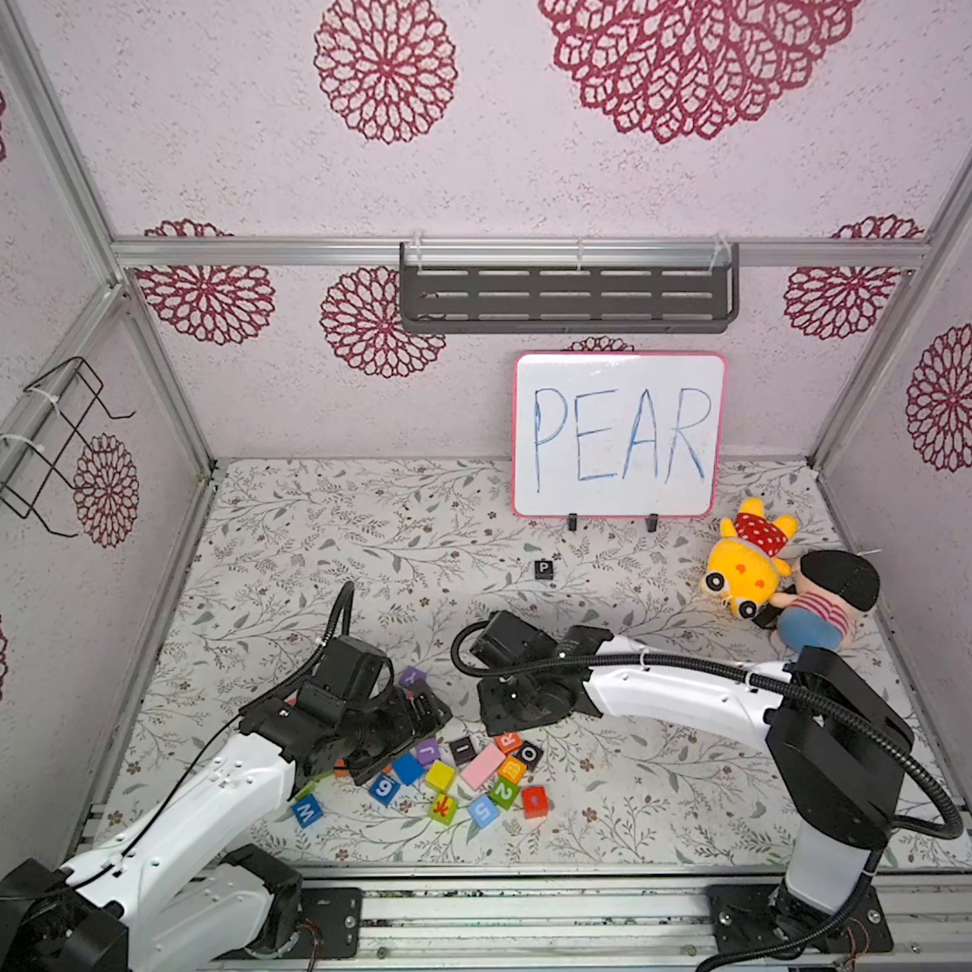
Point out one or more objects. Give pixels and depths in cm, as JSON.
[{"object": "red cube block", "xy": [535, 799], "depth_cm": 82.3}, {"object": "orange B letter block", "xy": [511, 768], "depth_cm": 85.4}, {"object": "blue W letter block", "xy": [307, 811], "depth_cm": 82.2}, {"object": "black I letter block", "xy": [462, 750], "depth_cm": 87.4}, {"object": "green 2 letter block", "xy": [504, 792], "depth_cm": 83.9}, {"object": "pink framed whiteboard", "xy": [603, 427], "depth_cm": 108.3}]
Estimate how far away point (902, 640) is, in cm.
104.0
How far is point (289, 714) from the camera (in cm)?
61.7
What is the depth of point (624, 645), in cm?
61.0
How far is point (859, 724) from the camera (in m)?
0.51
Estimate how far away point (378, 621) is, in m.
1.02
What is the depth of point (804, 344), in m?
1.10
